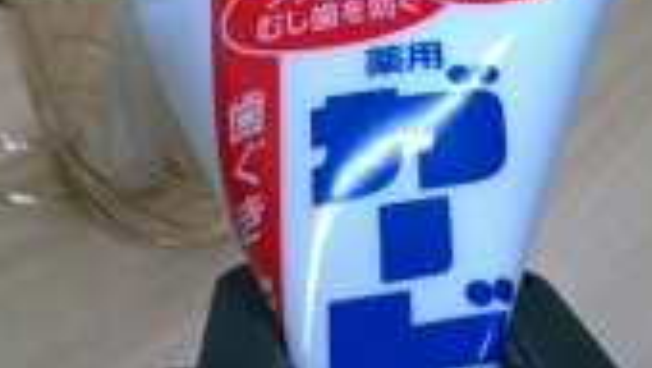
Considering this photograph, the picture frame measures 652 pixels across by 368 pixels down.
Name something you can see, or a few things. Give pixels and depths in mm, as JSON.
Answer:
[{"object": "toothpaste tube", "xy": [416, 205], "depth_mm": 84}]

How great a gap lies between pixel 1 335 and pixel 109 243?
0.04 metres

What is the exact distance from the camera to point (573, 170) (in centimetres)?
28.3

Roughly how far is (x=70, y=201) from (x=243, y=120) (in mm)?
187

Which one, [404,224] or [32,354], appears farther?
[32,354]

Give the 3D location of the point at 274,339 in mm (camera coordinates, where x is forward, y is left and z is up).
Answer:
(84, 5, -16)

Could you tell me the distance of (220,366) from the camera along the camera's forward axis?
7.8 centimetres

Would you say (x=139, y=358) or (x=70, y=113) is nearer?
(x=70, y=113)

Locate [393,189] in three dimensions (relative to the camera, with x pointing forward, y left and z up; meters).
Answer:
(0.084, -0.007, -0.001)

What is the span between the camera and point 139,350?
231 millimetres

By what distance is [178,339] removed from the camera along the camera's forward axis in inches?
9.22

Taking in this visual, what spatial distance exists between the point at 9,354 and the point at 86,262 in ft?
0.12

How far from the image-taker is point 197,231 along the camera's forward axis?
248 millimetres

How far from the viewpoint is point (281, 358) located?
0.267 feet

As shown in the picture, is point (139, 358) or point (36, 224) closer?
point (139, 358)

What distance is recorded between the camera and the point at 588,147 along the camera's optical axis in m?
0.29

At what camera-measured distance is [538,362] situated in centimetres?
8.0

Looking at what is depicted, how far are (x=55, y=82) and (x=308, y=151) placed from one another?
5.29 inches
